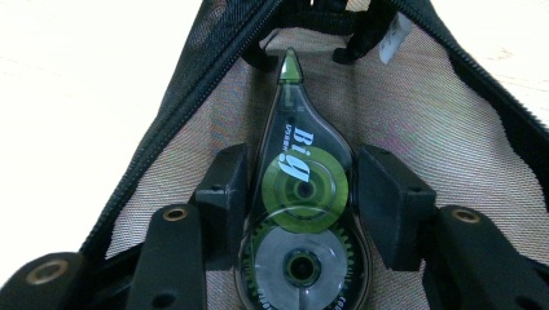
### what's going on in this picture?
a black gripper is around a dark see-through correction tape dispenser with green parts, inside an open zippered mesh bag.

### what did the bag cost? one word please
unknown

### What's nearer the camera in this picture, the correction tape seen at x=298, y=194 or point x=135, y=106?
The correction tape seen at x=298, y=194.

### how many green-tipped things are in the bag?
just one

